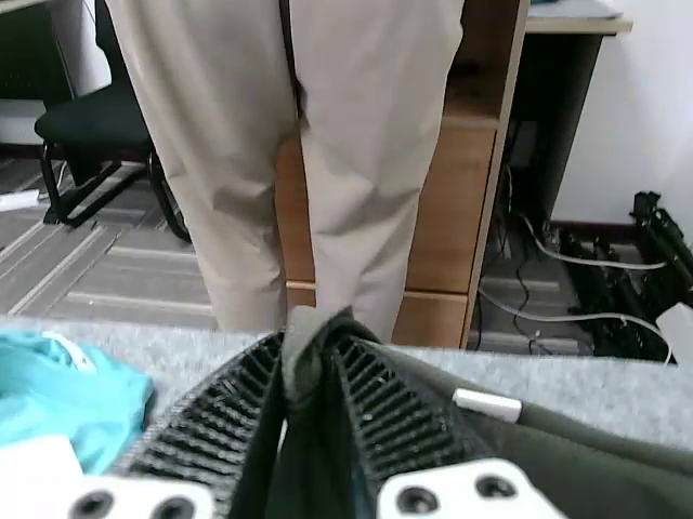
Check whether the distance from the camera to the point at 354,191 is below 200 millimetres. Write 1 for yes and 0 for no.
0
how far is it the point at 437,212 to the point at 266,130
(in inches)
13.8 inches.
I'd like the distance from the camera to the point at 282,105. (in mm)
535 millimetres.
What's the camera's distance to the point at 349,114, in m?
0.490 metres.
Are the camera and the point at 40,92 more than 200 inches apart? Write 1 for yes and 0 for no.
0
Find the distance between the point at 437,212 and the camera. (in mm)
794 millimetres.
